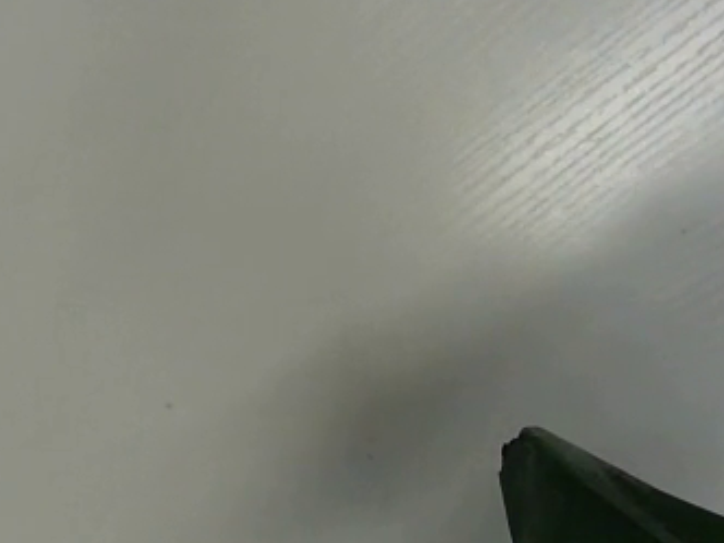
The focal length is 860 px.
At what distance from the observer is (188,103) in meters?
0.295

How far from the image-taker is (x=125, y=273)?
309mm

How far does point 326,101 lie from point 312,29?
2.3 cm

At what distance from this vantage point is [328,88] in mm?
280

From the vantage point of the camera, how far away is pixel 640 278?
257 mm

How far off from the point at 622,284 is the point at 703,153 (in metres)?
0.042

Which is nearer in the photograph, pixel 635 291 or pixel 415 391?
pixel 635 291

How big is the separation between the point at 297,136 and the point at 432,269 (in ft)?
0.204

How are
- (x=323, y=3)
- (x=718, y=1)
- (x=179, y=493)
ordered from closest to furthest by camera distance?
(x=718, y=1)
(x=323, y=3)
(x=179, y=493)

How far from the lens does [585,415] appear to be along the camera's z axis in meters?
0.265

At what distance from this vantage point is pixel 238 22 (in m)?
0.288

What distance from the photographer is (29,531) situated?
33.1 centimetres

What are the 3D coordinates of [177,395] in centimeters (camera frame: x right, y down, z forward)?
(-6.7, 4.5, 30.6)

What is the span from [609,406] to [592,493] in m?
0.156

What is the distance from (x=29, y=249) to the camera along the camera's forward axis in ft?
1.051

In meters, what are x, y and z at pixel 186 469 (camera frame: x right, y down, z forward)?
(-0.064, 0.073, 0.307)

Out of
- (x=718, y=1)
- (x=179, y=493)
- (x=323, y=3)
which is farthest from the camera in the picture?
(x=179, y=493)

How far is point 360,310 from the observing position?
0.930 feet

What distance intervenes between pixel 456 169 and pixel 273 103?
65mm

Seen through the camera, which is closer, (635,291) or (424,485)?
(635,291)

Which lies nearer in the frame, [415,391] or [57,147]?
[415,391]

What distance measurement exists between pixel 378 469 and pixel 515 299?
0.073m

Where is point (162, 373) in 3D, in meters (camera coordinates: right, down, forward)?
(-0.073, 0.037, 0.307)
